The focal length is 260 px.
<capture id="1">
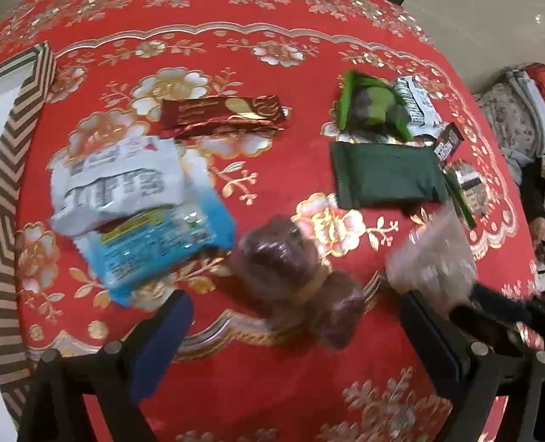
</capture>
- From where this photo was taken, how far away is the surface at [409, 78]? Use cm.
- Its depth is about 20.6 centimetres.
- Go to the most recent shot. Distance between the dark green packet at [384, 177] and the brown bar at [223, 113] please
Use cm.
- Just about 11.9 centimetres.
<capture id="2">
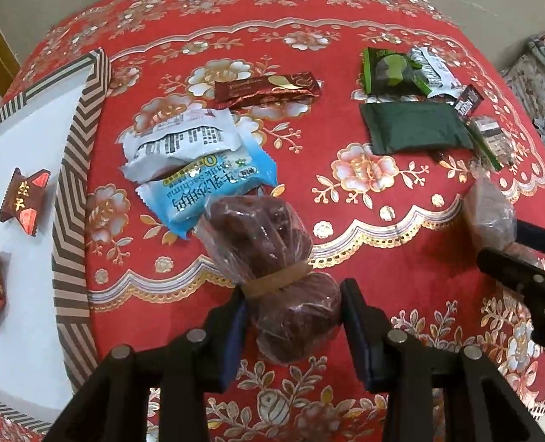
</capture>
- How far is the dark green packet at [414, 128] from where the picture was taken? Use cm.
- 17.8 centimetres, roughly.
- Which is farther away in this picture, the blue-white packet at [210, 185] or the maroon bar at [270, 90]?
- The maroon bar lies farther out.
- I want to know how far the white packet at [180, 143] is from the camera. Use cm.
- About 14.5 centimetres from the camera.
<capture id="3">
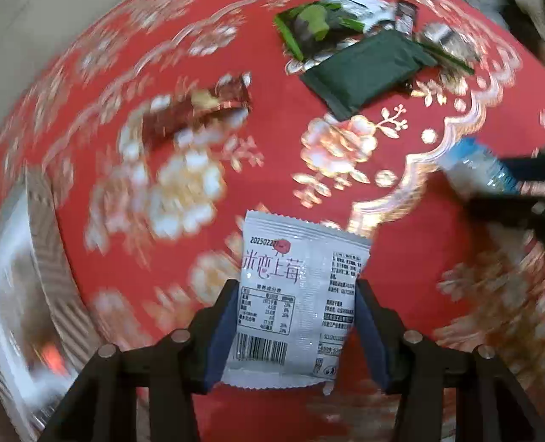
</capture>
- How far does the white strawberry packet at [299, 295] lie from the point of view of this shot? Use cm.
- Its depth is about 10.5 centimetres.
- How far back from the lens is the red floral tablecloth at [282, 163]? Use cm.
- Close to 15.6 centimetres.
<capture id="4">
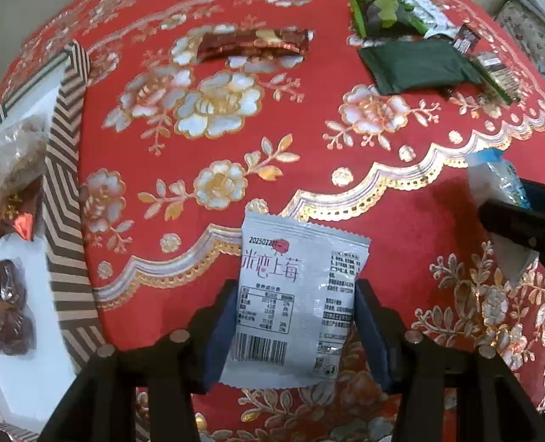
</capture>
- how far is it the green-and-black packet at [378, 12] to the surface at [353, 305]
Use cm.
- Around 22.3 centimetres, point to point.
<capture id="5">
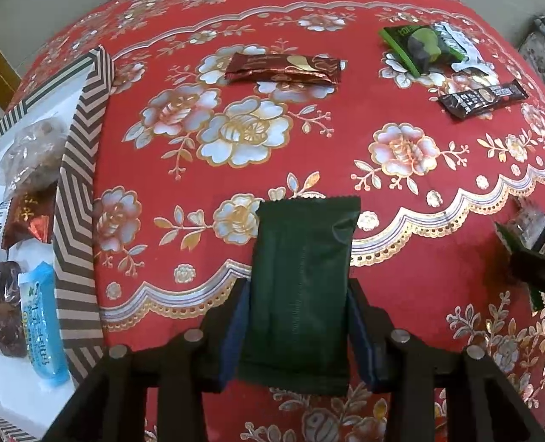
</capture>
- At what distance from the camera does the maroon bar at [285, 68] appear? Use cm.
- That's 16.3 centimetres.
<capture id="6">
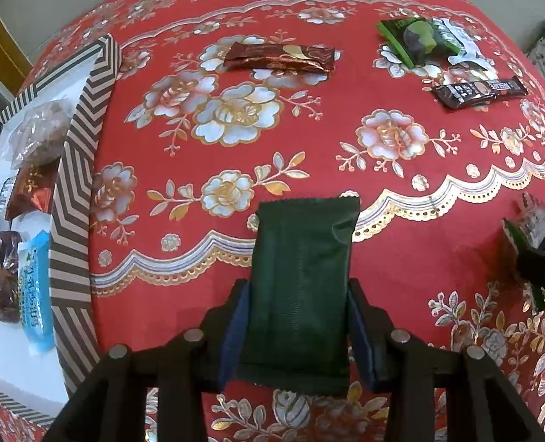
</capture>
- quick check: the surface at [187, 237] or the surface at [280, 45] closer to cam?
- Should be the surface at [187, 237].
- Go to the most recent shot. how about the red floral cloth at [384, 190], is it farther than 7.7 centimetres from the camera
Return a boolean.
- True
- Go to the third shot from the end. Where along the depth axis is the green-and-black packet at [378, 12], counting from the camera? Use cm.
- The green-and-black packet at [378, 12] sits about 15.3 centimetres away.
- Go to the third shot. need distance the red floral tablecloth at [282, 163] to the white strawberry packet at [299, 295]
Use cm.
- About 8.3 centimetres.
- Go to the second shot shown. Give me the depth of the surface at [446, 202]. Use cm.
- Around 17.2 centimetres.
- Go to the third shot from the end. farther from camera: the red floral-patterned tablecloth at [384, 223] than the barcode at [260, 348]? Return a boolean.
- True
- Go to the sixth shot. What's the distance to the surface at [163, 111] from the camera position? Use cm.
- Looks like 17.2 centimetres.
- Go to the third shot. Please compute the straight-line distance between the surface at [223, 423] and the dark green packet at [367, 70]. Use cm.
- About 24.9 centimetres.
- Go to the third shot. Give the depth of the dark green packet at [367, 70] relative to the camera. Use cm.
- 15.1 centimetres from the camera.
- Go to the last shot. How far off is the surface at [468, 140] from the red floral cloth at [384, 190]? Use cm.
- Looks like 9.1 centimetres.
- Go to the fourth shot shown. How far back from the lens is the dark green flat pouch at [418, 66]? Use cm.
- Roughly 14.9 centimetres.
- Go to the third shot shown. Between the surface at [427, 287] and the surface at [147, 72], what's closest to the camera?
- That's the surface at [427, 287].
